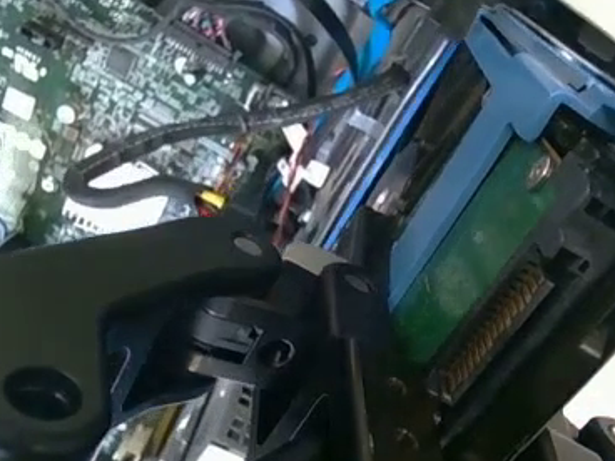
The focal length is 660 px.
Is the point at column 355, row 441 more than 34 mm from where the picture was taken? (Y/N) Y.
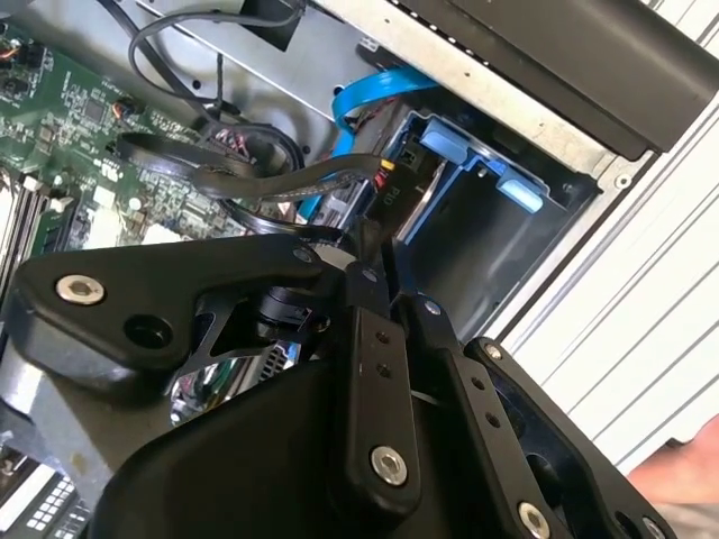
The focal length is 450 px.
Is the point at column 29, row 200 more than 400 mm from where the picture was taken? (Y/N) N.
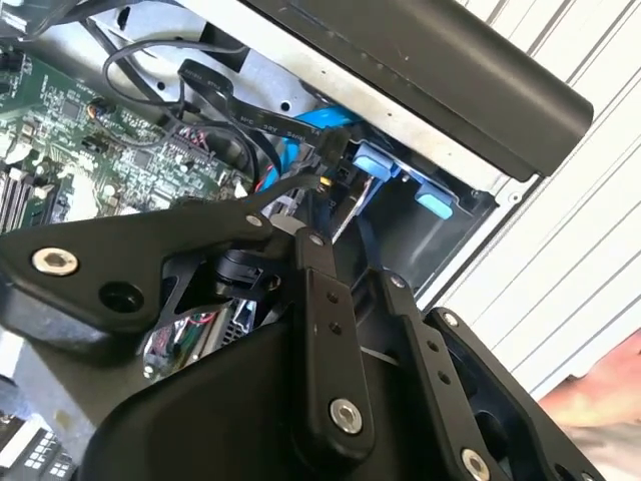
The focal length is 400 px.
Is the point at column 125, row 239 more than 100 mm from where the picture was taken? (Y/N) N.
